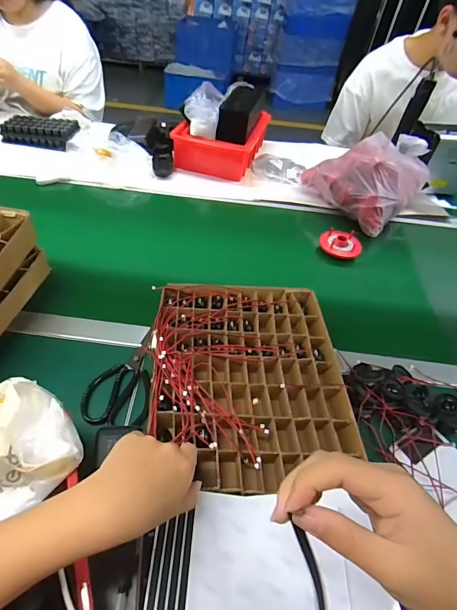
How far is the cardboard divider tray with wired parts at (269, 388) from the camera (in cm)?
49.0
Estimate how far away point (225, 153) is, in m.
0.927
